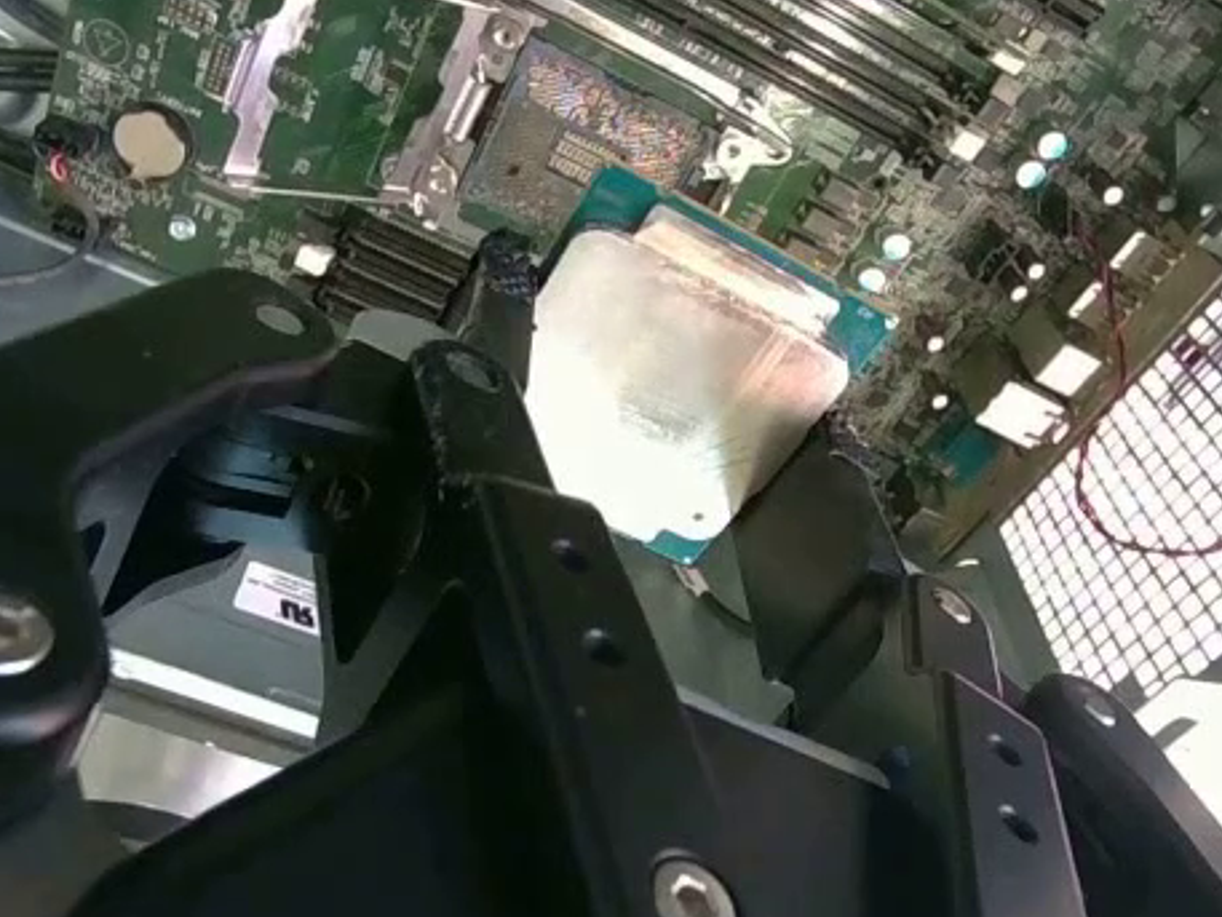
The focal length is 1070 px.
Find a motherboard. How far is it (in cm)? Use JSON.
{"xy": [915, 38], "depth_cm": 27.9}
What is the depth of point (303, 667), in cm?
24.3
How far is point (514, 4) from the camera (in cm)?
27.8
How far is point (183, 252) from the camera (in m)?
0.325
